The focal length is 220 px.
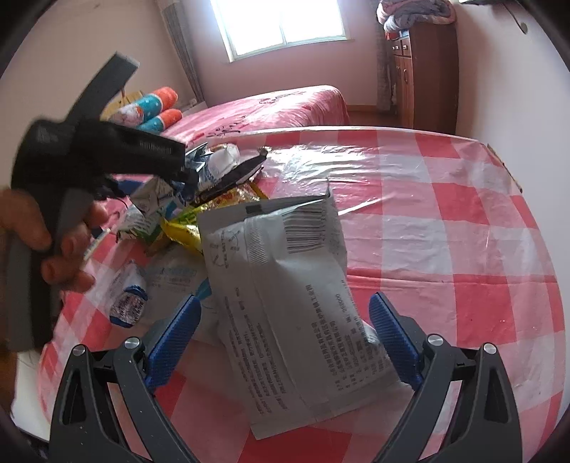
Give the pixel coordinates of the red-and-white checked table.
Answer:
(463,213)

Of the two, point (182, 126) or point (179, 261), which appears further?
point (182, 126)

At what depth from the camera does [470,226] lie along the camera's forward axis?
144mm

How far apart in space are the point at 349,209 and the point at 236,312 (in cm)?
13.4

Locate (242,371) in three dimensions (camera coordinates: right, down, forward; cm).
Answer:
(-2.3, 7.1, 9.7)

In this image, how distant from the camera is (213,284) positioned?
0.117 m

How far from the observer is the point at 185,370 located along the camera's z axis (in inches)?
4.84

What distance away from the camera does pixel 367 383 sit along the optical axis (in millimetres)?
88

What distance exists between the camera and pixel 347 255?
16.0 centimetres

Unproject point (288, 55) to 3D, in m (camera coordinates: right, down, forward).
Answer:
(0.012, -1.993, 1.824)

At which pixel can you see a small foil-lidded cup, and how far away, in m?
(127, 303), 0.122 m

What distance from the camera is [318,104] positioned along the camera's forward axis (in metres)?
0.919

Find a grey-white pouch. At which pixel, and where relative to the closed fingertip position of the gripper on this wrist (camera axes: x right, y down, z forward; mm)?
(285, 285), offset (-2, -14, -31)

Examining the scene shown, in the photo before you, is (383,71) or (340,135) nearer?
(340,135)

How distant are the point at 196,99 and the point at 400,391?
3179 mm

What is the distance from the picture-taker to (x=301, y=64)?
186.4 centimetres

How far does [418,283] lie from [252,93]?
9.301 ft

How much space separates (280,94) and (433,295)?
57.44 inches

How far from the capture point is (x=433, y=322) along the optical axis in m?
0.109
